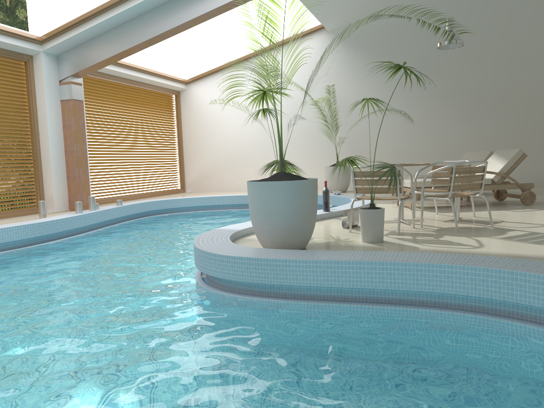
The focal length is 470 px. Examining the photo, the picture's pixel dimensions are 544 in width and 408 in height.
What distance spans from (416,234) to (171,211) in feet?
22.6

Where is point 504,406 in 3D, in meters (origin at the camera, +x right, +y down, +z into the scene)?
(0.99, 0.86, 2.00)

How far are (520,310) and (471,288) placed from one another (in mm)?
317

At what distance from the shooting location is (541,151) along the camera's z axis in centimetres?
1091

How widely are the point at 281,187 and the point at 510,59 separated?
30.7 feet

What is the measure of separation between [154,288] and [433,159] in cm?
928

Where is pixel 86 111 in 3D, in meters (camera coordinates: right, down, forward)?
(-4.21, -2.10, 10.72)

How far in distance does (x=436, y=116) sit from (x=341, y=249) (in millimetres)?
8502

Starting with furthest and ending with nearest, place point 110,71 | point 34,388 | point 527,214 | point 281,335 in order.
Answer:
point 110,71
point 527,214
point 281,335
point 34,388

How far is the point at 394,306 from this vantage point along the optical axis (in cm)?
337

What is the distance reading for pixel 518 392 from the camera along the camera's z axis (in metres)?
2.10

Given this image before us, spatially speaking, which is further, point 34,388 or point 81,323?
point 81,323

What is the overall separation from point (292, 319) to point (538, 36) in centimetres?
1060

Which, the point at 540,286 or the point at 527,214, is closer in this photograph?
the point at 540,286

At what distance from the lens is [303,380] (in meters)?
2.30

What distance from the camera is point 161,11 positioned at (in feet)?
27.4

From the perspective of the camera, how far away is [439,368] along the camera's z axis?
2.37 meters

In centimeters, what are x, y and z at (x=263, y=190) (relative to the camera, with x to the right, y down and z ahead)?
(-8, -12, 411)

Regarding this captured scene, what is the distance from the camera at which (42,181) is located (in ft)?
29.9

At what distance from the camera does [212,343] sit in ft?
9.29

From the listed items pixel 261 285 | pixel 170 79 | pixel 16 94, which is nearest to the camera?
pixel 261 285

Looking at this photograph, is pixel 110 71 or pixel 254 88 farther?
pixel 254 88

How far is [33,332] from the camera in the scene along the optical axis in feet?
10.3
